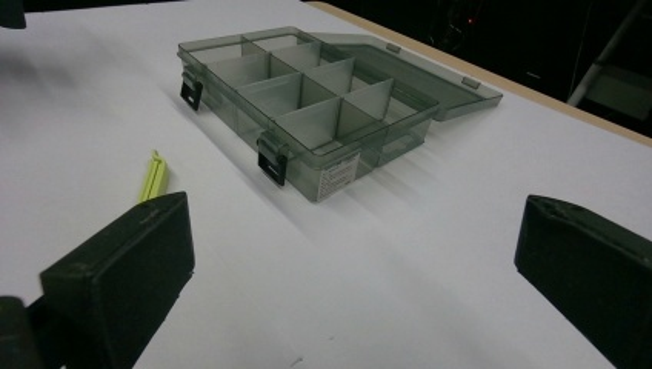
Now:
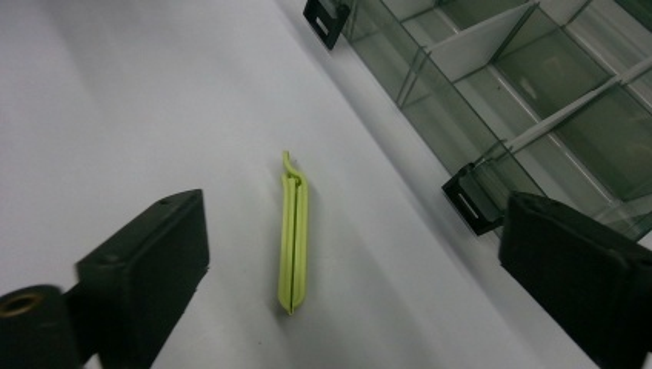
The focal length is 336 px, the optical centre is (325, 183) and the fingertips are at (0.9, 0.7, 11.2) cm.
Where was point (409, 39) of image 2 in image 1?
[226, 86]
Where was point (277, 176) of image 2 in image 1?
[149, 167]
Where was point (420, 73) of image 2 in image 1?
[237, 104]
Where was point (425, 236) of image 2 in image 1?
[247, 191]
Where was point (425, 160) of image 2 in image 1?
[250, 156]
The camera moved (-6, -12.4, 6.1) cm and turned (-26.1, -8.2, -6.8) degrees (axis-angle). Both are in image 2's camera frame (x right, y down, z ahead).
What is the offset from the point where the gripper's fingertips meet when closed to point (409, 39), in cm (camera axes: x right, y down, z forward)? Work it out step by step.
Same point in image 1: (226, 86)
Lens distortion: small
Corrected for the turn = (226, 86) rotated by (26.1, 8.2, 6.8) degrees = (282, -126)
Parallax in y = -126 - 39 = -165 px
Pixels from centre = -126 - 183 = -309 px
Depth = (focal length × move down - pixels from centre × move ahead) / parallax = (336 × (-12.4) - (-309) × 6.1) / (-165) = (-4166.4 - (-1884.9)) / (-165) = -2281.5 / (-165) = 13.8 cm
Right of the camera = (x - centre x) × depth / focal length = (409 - 325) × 13.8 / 336 = 3.5 cm
Down from the camera = (y - centre y) × depth / focal length = (39 - 183) × 13.8 / 336 = -5.9 cm
Offset = (right, down, depth) - fingertips = (3.5, -5.9, 13.8) - (0.9, 0.7, 11.2) = (2.6, -6.6, 2.6) cm
If I closed now, would that point be between the fingertips? no
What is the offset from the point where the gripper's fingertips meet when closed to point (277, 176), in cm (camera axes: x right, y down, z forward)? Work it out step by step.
Same point in image 1: (149, 167)
Lens distortion: small
Corrected for the turn = (149, 167) rotated by (26.1, 8.2, 6.8) degrees = (199, -16)
Parallax in y = -16 - 176 = -192 px
Pixels from centre = -16 - 183 = -199 px
Depth = (focal length × move down - pixels from centre × move ahead) / parallax = (336 × (-12.4) - (-199) × 6.1) / (-192) = (-4166.4 - (-1213.9)) / (-192) = -2952.5 / (-192) = 15.4 cm
Right of the camera = (x - centre x) × depth / focal length = (277 - 325) × 15.4 / 336 = -2.2 cm
Down from the camera = (y - centre y) × depth / focal length = (176 - 183) × 15.4 / 336 = -0.3 cm
Offset = (right, down, depth) - fingertips = (-2.2, -0.3, 15.4) - (0.9, 0.7, 11.2) = (-3.1, -1.0, 4.2) cm
If I closed now, would that point be between the fingertips? no
